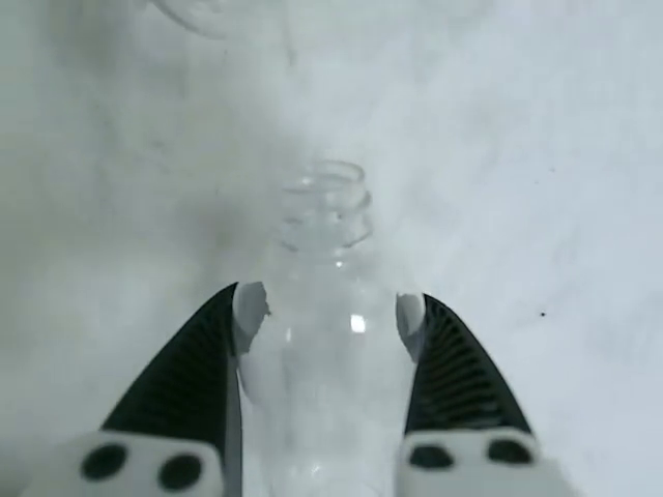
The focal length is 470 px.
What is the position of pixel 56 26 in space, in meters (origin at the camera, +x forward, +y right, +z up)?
(0.124, -0.076, 0.059)

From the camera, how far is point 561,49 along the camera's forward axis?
0.436ft

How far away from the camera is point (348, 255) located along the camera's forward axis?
0.139 m

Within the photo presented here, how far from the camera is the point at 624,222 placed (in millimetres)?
146

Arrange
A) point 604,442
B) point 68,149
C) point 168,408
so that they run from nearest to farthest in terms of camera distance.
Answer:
point 168,408
point 68,149
point 604,442

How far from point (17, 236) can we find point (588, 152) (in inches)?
6.71

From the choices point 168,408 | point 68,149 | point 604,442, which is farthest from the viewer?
point 604,442

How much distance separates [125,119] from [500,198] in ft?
0.363

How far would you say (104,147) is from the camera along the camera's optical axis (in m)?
0.132

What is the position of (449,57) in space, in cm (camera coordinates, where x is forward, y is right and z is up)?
(13.2, 3.0, 5.4)

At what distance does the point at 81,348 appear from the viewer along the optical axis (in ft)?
0.478

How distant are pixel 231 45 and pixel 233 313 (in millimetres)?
73

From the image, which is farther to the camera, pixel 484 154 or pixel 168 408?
pixel 484 154

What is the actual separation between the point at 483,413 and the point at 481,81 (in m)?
0.092

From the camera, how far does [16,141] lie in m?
0.130

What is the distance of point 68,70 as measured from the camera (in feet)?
0.416

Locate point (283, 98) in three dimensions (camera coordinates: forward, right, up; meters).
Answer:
(0.132, -0.017, 0.042)

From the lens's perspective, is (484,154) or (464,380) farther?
(484,154)

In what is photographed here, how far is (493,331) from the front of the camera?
0.151 m

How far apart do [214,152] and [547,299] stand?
112mm

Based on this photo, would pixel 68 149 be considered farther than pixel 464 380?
Yes

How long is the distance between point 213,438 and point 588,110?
0.133m

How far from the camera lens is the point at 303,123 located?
0.441 feet
